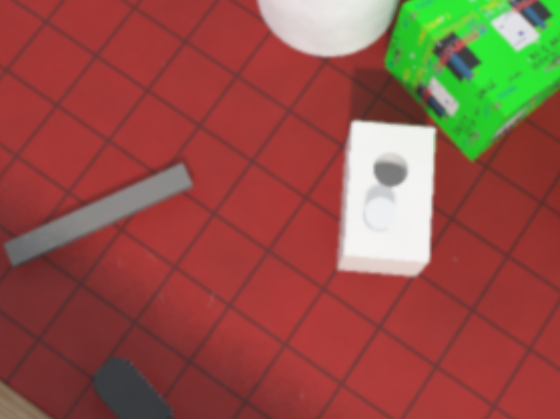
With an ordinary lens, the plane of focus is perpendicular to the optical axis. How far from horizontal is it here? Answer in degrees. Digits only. 12
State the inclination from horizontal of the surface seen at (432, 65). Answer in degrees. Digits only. 90
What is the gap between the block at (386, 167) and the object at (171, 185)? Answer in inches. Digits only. 3.2
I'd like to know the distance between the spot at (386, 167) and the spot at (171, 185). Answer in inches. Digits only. 4.5
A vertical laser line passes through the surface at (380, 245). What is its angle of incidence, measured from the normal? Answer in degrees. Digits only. 1
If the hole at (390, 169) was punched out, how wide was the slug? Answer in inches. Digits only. 0.7
